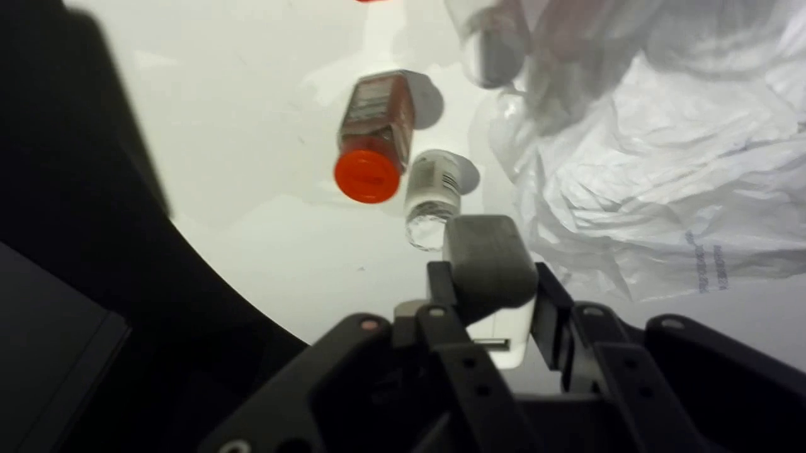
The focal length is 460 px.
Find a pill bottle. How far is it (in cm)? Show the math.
Pixel: (434, 185)
Endpoints: (405, 199), (459, 201)
Span in pixels = sqrt((459 - 405)^2 + (201 - 199)^2) = 54 px
True span ≈ 4.3 cm
Depth = focal length * true span / span in pixels = 460 * 4.3 / 54 = 36.6 cm
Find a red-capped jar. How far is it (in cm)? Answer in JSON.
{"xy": [378, 123], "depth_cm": 30.1}
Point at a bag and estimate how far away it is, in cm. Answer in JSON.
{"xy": [667, 189], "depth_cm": 39.6}
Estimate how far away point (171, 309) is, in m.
2.024
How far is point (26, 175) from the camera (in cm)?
152.7
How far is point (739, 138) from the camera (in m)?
0.365
